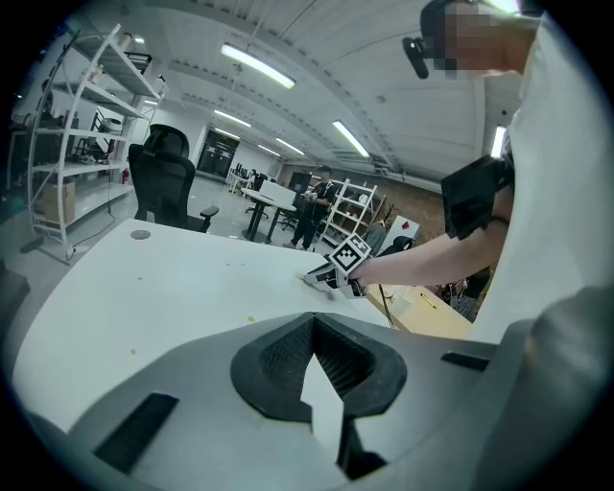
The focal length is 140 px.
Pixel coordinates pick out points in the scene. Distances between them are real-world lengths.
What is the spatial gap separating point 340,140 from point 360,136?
2.669 feet

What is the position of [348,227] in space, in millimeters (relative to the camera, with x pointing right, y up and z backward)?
(1105, 453, -4062)

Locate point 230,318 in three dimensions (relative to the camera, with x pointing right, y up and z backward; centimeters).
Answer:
(-14.1, -13.4, -22.3)

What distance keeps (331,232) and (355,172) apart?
223.8 cm

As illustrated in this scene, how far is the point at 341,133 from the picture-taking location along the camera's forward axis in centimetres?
311.7

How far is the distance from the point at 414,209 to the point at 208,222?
402.8 cm

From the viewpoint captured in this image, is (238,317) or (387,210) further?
(387,210)

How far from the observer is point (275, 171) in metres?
5.445

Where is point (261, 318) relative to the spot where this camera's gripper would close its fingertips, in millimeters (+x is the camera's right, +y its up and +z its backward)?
(-102, -93, -145)

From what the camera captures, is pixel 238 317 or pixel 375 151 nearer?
pixel 238 317

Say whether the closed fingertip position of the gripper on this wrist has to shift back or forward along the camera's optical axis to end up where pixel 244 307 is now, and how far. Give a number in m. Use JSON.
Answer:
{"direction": "forward", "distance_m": 0.150}

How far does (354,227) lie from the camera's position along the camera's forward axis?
3920 millimetres

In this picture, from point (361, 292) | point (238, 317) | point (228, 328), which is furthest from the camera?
point (361, 292)

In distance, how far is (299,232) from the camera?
2.829 m

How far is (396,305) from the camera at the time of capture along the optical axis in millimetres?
489

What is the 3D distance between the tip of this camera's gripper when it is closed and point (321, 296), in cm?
31.7

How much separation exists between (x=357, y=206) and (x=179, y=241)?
4.089 meters

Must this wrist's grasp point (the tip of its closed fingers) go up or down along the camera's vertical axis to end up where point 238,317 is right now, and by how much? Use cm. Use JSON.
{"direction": "down", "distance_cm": 8.3}

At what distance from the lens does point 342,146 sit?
3755 mm

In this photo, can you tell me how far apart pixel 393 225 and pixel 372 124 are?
214.6 centimetres

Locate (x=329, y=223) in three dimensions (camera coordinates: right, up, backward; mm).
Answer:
(579, 586, -4270)

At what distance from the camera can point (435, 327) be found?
47.4 centimetres

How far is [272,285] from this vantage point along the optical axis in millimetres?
364

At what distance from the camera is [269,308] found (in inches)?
11.35

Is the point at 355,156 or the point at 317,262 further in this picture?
the point at 355,156

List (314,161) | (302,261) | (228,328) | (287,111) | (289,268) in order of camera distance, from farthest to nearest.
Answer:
(314,161), (287,111), (302,261), (289,268), (228,328)

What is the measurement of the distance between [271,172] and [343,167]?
2821 millimetres
